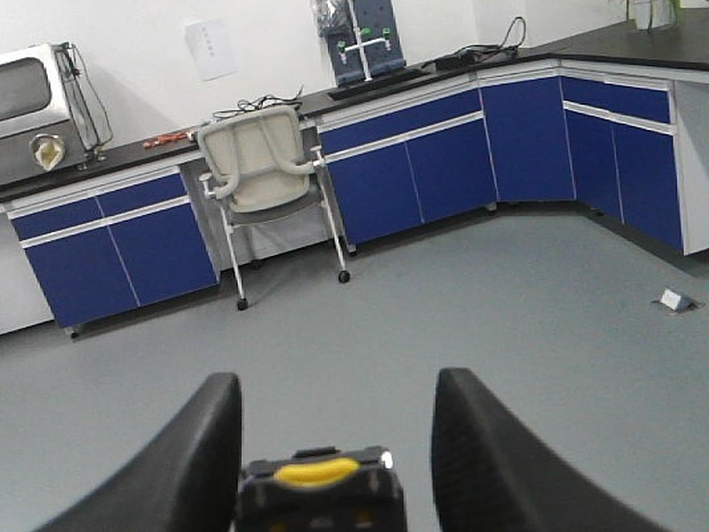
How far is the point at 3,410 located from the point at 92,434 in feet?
2.033

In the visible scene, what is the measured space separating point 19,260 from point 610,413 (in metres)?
2.827

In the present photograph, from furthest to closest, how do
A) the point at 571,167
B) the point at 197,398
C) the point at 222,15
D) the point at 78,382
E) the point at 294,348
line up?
the point at 222,15 > the point at 571,167 > the point at 78,382 > the point at 294,348 > the point at 197,398

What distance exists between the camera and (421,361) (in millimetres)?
2204

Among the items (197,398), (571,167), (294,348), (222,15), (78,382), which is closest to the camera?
(197,398)

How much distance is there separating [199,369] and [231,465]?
255.1cm

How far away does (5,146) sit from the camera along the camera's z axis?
2.971 meters

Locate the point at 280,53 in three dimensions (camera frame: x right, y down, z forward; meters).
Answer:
(-0.400, -1.152, 3.538)

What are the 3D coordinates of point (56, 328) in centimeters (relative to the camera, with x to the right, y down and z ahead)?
(-154.6, 32.4, 341.0)

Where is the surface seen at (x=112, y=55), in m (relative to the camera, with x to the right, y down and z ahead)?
(-1.267, -1.106, 3.412)

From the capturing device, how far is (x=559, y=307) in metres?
2.309

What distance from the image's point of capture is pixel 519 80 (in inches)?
114.59

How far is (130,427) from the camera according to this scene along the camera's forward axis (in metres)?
2.279

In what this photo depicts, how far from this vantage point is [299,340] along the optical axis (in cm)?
256.8

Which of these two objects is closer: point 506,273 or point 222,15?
point 506,273

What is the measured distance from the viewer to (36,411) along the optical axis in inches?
101.52

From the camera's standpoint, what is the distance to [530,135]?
118.33 inches

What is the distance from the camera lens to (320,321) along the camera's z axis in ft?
8.782

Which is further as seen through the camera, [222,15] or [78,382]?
[222,15]

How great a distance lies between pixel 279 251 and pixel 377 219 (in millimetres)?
630

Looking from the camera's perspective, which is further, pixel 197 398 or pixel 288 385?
pixel 288 385

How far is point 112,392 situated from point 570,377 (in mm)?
1704

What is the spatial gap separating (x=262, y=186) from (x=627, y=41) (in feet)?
5.146
